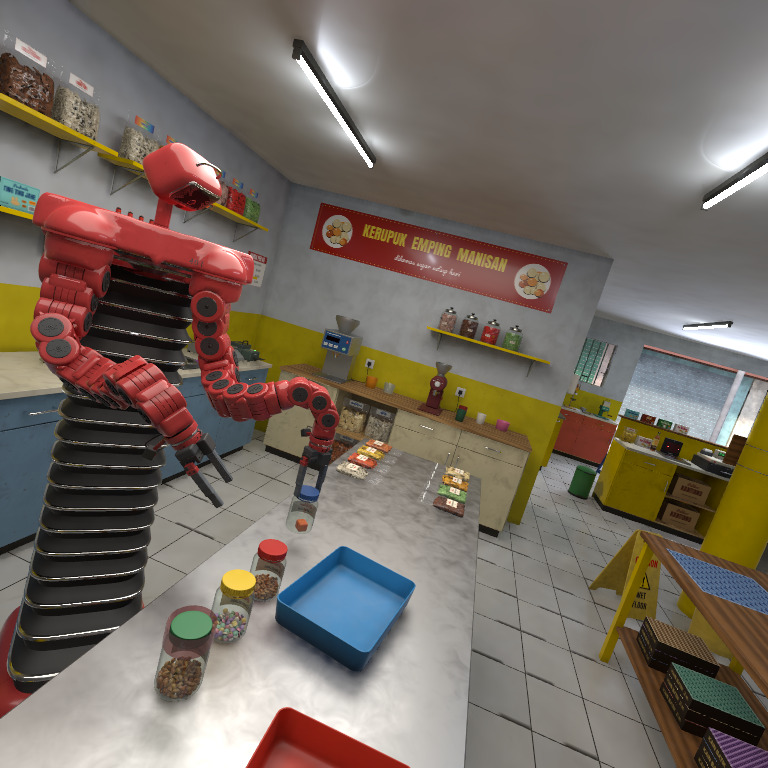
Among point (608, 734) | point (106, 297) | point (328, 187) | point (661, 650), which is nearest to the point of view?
point (106, 297)

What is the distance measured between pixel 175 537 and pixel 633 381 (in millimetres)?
16002

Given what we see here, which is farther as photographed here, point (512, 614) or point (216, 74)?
point (512, 614)

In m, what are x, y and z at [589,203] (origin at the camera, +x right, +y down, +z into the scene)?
(1.256, -1.104, 2.708)

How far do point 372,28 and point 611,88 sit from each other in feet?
2.909

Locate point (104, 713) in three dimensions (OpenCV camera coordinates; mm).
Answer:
(-445, 524, 705)

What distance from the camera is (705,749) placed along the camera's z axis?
1702 mm

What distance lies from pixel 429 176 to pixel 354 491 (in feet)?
7.523

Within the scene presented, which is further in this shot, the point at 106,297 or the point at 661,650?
the point at 661,650

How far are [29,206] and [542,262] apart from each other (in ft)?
11.814

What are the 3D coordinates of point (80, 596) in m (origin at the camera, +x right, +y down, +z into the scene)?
(-0.982, 0.688, 1.433)

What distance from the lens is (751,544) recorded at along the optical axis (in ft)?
10.430

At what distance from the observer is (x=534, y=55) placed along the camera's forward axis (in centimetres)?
151.3

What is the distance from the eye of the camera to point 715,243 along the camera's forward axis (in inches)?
109.01

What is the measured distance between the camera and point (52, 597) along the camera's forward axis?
1.397 meters

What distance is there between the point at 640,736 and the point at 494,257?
11.252 ft

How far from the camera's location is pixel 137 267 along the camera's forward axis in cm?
132.9

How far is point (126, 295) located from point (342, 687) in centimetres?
120.2

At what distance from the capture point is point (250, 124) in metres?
3.050

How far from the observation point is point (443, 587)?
1.314 m

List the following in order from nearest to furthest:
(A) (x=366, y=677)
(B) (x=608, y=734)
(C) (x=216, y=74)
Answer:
1. (A) (x=366, y=677)
2. (B) (x=608, y=734)
3. (C) (x=216, y=74)

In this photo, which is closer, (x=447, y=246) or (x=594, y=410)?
(x=447, y=246)

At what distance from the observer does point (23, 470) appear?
1.995 metres
